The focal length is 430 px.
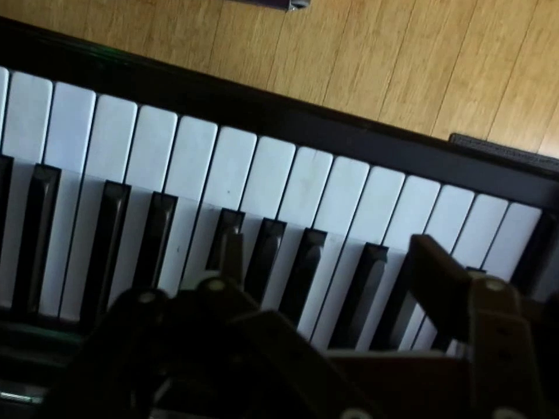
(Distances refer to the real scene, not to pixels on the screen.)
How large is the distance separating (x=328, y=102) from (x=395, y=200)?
823 millimetres

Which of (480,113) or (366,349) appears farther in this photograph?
(480,113)

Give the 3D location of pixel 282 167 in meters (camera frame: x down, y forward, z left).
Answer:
(-0.025, 0.258, -0.001)

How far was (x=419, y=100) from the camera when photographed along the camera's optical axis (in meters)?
1.063

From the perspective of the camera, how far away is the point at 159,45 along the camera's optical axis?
956 mm

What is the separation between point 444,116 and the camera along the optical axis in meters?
1.079

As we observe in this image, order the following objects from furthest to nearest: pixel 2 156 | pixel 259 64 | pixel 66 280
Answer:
pixel 259 64 > pixel 66 280 > pixel 2 156

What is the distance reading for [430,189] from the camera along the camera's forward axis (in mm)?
273

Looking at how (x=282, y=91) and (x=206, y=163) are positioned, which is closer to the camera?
(x=206, y=163)

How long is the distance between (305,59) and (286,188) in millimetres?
830

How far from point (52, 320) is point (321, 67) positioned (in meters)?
0.899

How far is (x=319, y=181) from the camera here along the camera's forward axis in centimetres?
26.3

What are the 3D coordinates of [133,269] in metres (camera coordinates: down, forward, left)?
(0.038, 0.264, 0.092)

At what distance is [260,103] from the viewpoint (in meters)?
0.254

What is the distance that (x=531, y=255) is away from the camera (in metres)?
0.291

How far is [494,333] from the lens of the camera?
9.7 cm

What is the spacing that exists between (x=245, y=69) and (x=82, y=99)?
0.816m

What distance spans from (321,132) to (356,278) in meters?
0.095

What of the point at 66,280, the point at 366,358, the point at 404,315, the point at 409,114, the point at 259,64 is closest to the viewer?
the point at 366,358

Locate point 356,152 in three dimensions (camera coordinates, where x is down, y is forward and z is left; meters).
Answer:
(-0.036, 0.271, -0.048)

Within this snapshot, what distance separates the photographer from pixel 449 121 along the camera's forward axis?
3.556ft

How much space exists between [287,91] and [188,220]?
0.832 meters

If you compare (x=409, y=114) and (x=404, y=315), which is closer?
(x=404, y=315)
